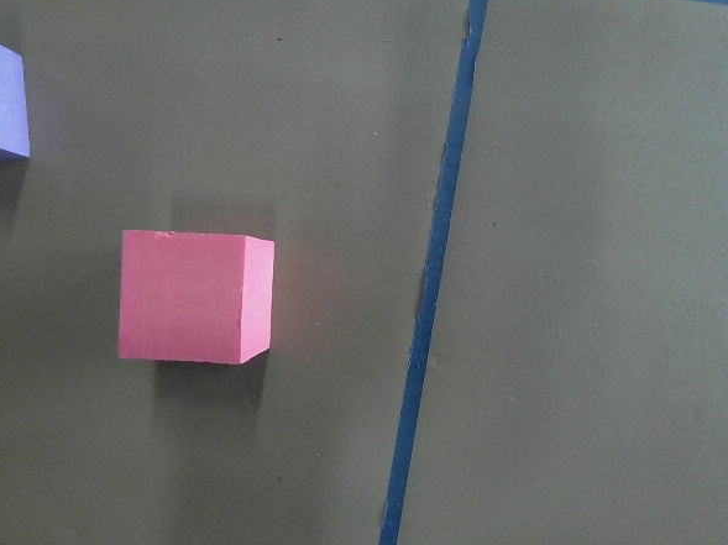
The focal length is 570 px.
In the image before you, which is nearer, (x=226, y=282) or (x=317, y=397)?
(x=226, y=282)

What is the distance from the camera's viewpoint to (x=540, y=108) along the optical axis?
0.321 m

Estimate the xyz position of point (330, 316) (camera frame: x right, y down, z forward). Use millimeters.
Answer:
(-19, 26, 329)

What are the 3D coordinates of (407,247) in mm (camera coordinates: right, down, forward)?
(25, -14, 326)

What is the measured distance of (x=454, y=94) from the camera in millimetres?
324

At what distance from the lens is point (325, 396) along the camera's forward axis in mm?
330

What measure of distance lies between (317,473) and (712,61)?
1.062 feet

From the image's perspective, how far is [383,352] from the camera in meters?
0.328

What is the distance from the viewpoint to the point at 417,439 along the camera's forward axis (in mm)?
327

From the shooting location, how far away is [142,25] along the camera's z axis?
1.096 feet

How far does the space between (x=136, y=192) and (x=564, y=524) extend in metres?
0.311

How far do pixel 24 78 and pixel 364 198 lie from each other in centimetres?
21.3

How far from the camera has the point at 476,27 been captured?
323 millimetres

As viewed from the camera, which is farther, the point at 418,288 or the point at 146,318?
the point at 418,288

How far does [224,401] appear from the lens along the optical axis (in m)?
0.334

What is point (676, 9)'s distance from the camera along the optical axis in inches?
12.44

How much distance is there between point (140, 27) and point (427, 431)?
0.287 meters

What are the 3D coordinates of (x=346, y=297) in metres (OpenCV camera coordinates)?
(-0.010, 0.014, 0.329)

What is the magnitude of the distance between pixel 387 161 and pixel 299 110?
59 millimetres

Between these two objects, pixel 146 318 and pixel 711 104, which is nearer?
pixel 146 318

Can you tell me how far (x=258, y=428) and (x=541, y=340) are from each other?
17.0 centimetres
